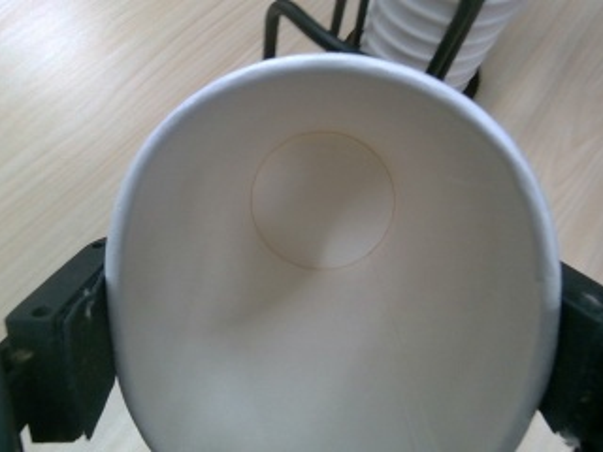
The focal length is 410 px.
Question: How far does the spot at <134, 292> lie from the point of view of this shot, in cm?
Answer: approximately 7.7 centimetres

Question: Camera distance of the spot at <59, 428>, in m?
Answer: approximately 0.062 metres

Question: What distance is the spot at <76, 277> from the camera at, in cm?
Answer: approximately 7.0 centimetres

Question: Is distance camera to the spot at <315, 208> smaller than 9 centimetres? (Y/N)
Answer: N

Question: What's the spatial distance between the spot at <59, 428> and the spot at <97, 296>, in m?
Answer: approximately 0.022 metres

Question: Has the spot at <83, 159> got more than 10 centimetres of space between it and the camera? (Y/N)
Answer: Y

